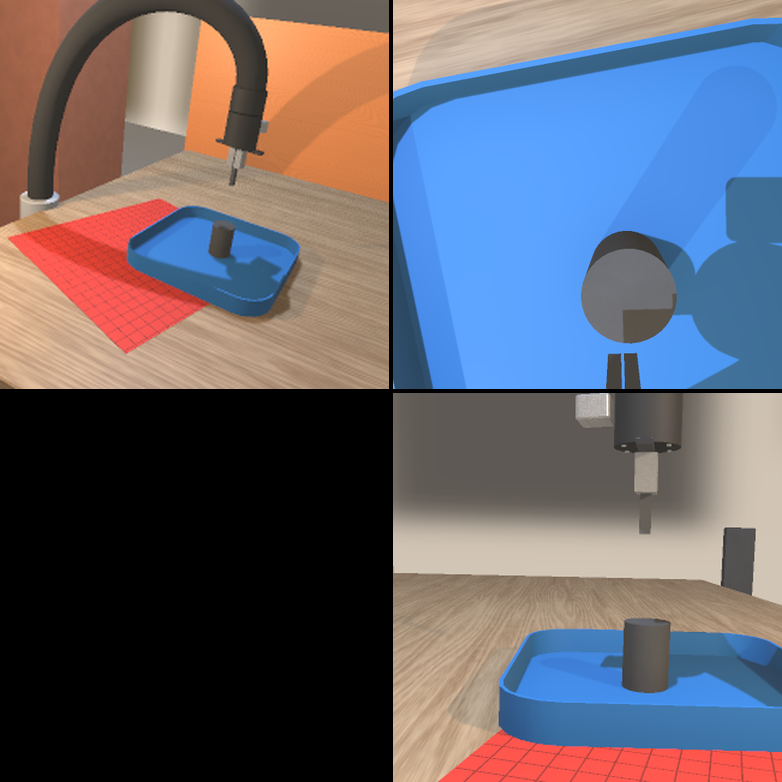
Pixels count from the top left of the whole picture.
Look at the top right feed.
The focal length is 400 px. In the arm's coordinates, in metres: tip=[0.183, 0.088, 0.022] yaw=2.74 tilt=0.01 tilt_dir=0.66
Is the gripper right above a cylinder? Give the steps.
Cylinder: at (628, 288)
Going straight down, the gripper lands at: (621, 285)
Gap right in the image ≈ 0.003 m
Gap up in the image ≈ -0.002 m
Image right, in the arm's axes = (cos(yaw), sin(yaw)) = (cos(2.74), sin(2.74)) = (-0.920, 0.391)
Image up, in the arm's axes = (-sin(yaw), cos(yaw)) = (-0.391, -0.920)
Move = gap right × image right + gap up × image up = 0.003 × (-0.920, 0.391) + (-0.002) × (-0.391, -0.920) = (-0.002, 0.003) m
New position = tip + move = (0.183, 0.088) + (-0.002, 0.003) = (0.181, 0.091) m
Distance to move = √((-0.002)² + 0.003²) = 0.004 m
Lined up (within 0.02 m)? 0.004 < 0.02, so yes
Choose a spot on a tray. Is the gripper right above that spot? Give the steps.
Tray: at (651, 160)
Going straight down, the gripper lands at: (621, 285)
Gap right in the image ≈ 0.021 m
Gap up in the image ≈ 0.065 m
Image right, in the arm's axes = (cos(yaw), sin(yaw)) = (cos(2.74), sin(2.74)) = (-0.920, 0.391)
Image up, in the arm's axes = (-sin(yaw), cos(yaw)) = (-0.391, -0.920)
Move = gap right × image right + gap up × image up = 0.021 × (-0.920, 0.391) + 0.065 × (-0.391, -0.920) = (-0.045, -0.052) m
New position = tip + move = (0.183, 0.088) + (-0.045, -0.052) = (0.138, 0.036) m
Distance to move = √((-0.045)² + (-0.052)²) = 0.069 m
Lined up (within 0.02 m)? 0.069 ≥ 0.02, so no
